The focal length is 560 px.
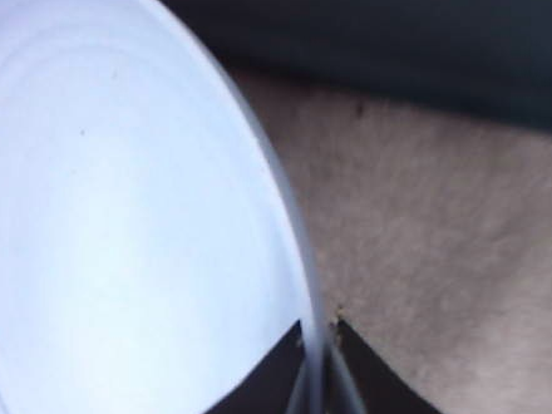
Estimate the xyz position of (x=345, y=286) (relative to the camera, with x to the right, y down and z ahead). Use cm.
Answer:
(2.9, 3.3, 23.0)

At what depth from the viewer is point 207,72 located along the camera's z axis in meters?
0.111

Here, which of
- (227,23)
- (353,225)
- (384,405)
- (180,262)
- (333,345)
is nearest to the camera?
(384,405)

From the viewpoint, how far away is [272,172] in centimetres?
10.8

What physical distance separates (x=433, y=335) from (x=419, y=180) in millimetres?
62

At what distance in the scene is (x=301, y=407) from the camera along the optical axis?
104 millimetres

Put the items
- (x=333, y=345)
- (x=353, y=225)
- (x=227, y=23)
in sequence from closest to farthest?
(x=333, y=345) → (x=353, y=225) → (x=227, y=23)

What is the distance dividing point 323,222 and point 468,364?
0.080m

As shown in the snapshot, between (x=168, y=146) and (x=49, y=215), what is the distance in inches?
2.48

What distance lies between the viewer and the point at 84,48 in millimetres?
162

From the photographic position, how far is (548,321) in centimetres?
20.2

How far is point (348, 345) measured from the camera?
0.367 ft

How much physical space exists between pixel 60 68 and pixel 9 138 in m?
0.038

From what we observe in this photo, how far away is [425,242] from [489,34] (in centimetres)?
8.3

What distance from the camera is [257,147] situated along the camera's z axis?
0.353ft

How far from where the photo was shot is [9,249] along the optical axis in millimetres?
207

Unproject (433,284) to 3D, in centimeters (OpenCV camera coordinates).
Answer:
(6.2, 3.0, 21.7)

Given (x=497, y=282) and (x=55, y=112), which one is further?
(x=497, y=282)

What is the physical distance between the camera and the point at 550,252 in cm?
20.3

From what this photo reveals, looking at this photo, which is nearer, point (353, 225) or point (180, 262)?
point (180, 262)

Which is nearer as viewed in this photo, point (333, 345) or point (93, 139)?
point (333, 345)

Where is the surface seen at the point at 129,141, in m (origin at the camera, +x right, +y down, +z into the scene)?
(-0.041, -0.019, 0.165)

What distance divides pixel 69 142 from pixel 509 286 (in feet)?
0.530
